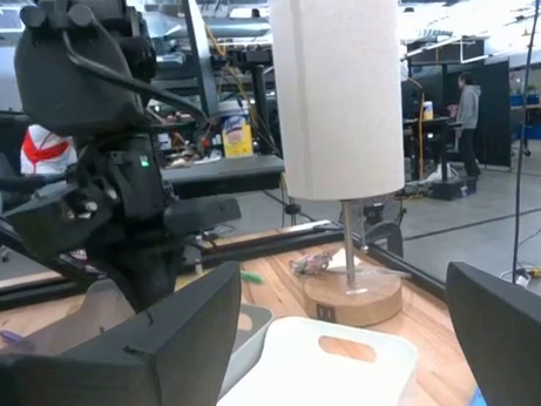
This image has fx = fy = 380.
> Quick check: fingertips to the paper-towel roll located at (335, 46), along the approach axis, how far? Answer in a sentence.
In the gripper's forward direction, the gap from the tips to the paper-towel roll located at (335, 46) measures 33.0 centimeters.
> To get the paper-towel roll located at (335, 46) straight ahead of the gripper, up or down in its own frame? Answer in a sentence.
To aim directly at the paper-towel roll located at (335, 46), the end effector must shift, in its own frame, up.
